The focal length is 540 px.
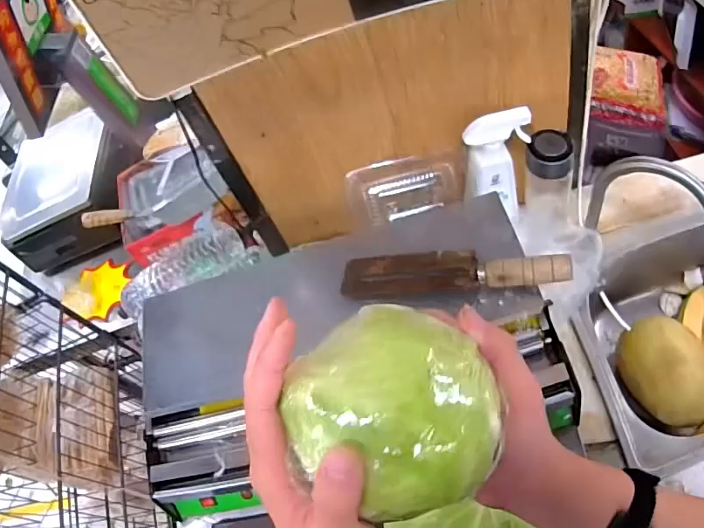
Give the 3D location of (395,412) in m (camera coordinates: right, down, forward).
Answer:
(0.019, 0.066, 0.233)

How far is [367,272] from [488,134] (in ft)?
0.791

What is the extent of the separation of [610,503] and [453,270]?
355 millimetres

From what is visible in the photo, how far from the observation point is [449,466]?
23.7cm

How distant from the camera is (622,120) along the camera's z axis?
1400mm

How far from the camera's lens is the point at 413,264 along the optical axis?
62.2cm

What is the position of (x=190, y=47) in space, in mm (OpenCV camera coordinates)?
(-124, -169, 379)

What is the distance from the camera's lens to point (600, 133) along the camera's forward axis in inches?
58.01

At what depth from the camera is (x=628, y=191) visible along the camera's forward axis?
851mm

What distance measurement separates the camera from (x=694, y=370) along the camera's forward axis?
2.237 feet

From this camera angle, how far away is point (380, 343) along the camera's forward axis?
0.260 metres

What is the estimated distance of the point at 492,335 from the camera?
0.921 feet

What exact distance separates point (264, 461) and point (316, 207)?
57.6 cm

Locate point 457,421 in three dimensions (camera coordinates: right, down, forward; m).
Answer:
(0.050, 0.073, 0.239)

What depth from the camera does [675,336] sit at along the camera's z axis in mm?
720
